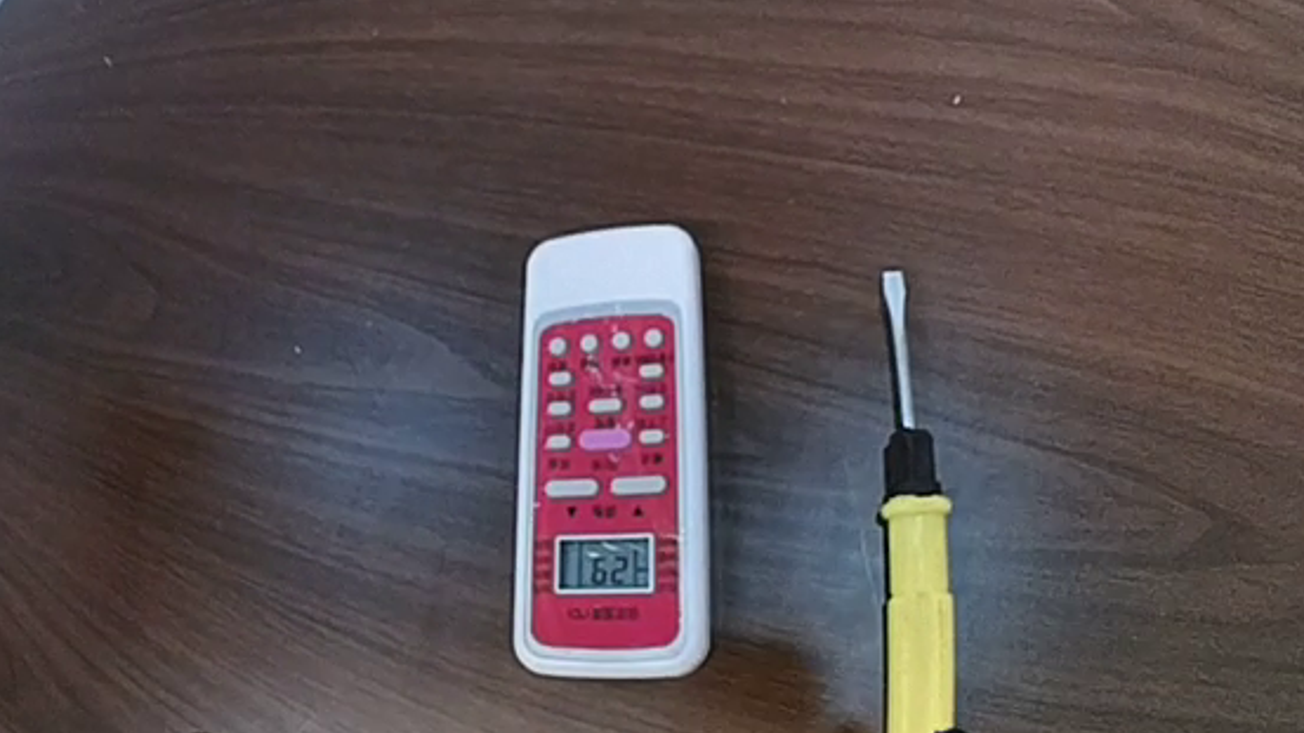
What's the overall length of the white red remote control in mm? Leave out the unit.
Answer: 132
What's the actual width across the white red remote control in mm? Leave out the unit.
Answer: 53
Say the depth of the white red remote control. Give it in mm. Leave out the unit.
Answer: 210
